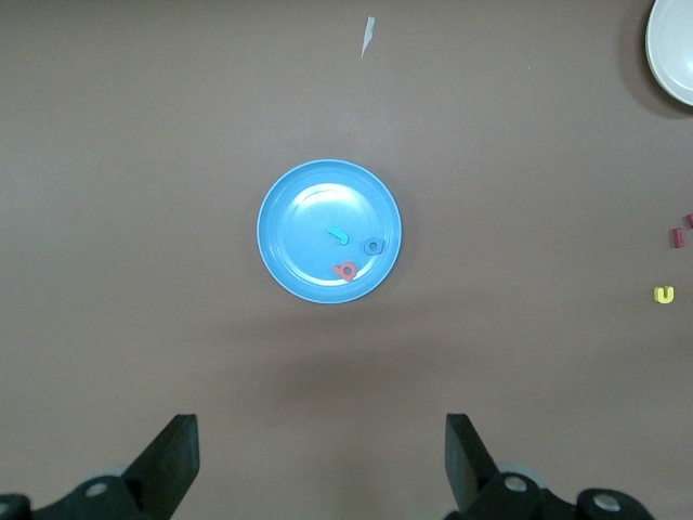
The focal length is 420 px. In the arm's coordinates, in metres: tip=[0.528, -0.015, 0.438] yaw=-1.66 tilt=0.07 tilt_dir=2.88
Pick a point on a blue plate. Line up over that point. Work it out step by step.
Blue plate: pixel (328, 221)
Spot straight below the gripper: (346, 260)
Gap right in the picture ≈ -0.024 m
Gap up in the picture ≈ 0.056 m
Picture right, in the arm's axes = (cos(yaw), sin(yaw)) = (cos(-1.66), sin(-1.66)) = (-0.089, -0.996)
Picture up, in the arm's axes = (-sin(yaw), cos(yaw)) = (0.996, -0.089)
Move = gap right × picture right + gap up × picture up = -0.024 × (-0.089, -0.996) + 0.056 × (0.996, -0.089) = (0.058, 0.019) m
Goal = tip + move = (0.528, -0.015) + (0.058, 0.019) = (0.586, 0.004) m
Length of the move = √(0.058² + 0.019²) = 0.061 m
Lined up before the move (within 0.02 m)? 0.061 ≥ 0.02, so no
